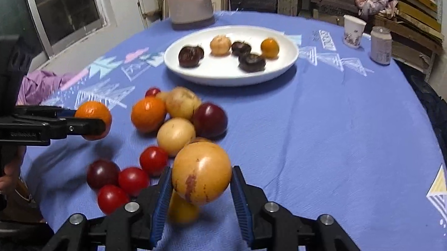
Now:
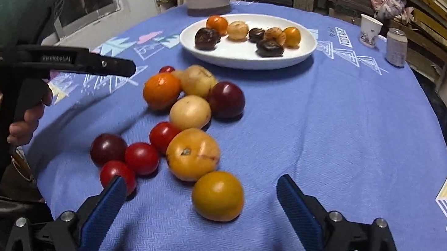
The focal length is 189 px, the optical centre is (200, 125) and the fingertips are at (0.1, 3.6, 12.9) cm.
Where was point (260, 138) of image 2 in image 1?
[243, 154]
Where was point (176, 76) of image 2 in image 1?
[161, 98]
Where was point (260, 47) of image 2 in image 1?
[242, 61]
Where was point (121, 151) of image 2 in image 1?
[114, 176]
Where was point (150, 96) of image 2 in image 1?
[138, 120]
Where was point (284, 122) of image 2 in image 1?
[267, 135]
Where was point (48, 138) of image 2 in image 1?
[45, 165]
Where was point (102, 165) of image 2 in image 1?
[98, 189]
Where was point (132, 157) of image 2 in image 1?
[125, 181]
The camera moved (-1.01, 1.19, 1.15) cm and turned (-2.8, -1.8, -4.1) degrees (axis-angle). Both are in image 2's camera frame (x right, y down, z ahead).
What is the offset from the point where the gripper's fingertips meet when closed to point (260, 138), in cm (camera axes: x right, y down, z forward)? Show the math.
Match in image 1: (243, 154)
Lens distortion: small
Corrected for the turn = (243, 154) rotated by (2.8, 1.8, 4.1) degrees = (247, 148)
Shift in x = 247 - 260 = -13 px
Pixels from centre = 247 - 200 = 47 px
Depth = (focal length · move right - pixels from centre · move ahead) / shift = (189 · (-1.01) - 47 · 1.15) / (-13) = (-190.89 - 54.05) / (-13) = -244.94 / (-13) = 18.8 cm
Right of the camera ≈ 6.1 cm
Down from the camera ≈ 1.4 cm
From the fingertips = (right, down, depth) - fingertips = (6.1, 1.4, 18.8) - (0.1, 3.6, 12.9) = (6.0, -2.2, 5.9) cm
If I closed now, would that point be between the fingertips? no
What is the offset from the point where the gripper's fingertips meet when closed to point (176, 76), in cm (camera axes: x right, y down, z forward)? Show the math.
Match in image 1: (161, 98)
Lens distortion: too large to triangulate
Depth by eye ≈ 23.8 cm
Right of the camera ≈ -3.1 cm
Down from the camera ≈ -6.4 cm
From the fingertips = (right, down, depth) - fingertips = (-3.1, -6.4, 23.8) - (0.1, 3.6, 12.9) = (-3.2, -10.0, 10.9) cm
If I closed now, would that point be between the fingertips? no
